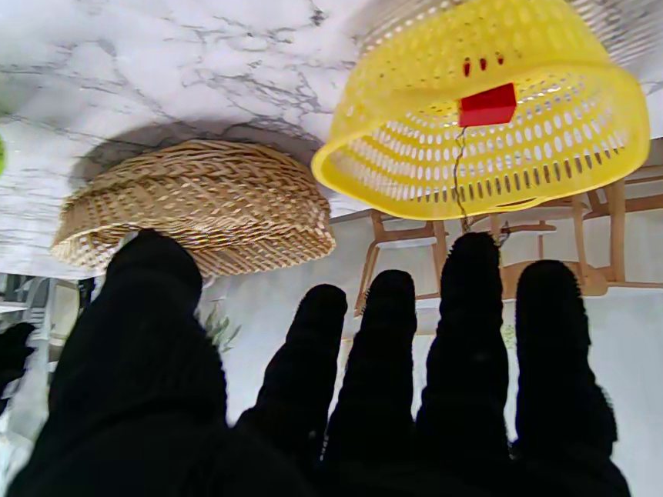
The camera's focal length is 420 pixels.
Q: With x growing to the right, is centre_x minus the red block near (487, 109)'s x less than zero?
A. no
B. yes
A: B. yes
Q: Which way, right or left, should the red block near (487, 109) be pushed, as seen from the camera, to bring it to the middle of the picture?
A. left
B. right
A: A. left
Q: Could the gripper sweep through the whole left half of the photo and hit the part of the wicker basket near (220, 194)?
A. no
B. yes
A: B. yes
